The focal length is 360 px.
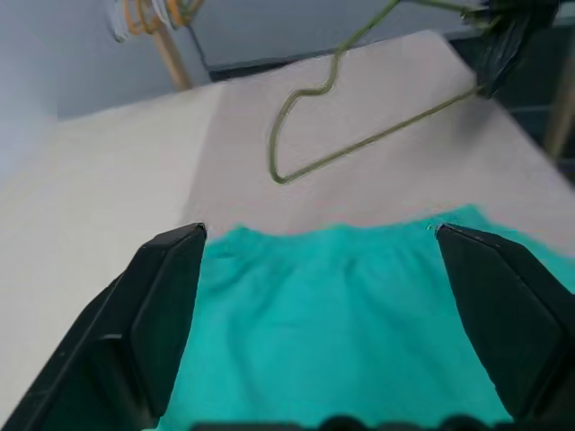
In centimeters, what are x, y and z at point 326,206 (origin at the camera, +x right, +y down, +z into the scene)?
(4.4, -0.7, 35.9)

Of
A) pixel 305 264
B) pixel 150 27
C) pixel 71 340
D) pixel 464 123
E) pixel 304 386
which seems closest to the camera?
pixel 71 340

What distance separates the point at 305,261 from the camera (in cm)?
29.6

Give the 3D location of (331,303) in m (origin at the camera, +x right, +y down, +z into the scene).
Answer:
(0.036, 0.067, 0.263)

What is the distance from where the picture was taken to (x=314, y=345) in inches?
9.76

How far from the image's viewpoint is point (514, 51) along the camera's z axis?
309 millimetres

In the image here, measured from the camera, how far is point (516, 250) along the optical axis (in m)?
0.077

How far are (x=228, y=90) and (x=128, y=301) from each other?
2.080 ft

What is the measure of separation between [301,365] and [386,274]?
91 millimetres

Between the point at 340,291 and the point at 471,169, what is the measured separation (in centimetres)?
19.1

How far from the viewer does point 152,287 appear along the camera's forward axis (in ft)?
0.226

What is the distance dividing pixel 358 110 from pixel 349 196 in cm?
16.7

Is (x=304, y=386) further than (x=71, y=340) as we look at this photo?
Yes

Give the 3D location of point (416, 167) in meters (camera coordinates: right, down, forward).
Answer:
(0.138, -0.048, 0.365)

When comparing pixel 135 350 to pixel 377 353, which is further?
pixel 377 353

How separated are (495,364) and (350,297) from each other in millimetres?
185

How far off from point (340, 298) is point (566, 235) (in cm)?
18.2

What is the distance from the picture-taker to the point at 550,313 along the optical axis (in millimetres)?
62

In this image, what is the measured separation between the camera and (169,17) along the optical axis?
53.7cm

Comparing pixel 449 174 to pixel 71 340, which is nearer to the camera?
pixel 71 340

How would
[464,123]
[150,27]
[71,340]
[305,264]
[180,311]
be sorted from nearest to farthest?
[71,340] < [180,311] < [305,264] < [464,123] < [150,27]

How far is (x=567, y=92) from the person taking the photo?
26.49 inches

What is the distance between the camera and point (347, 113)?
1.562 ft
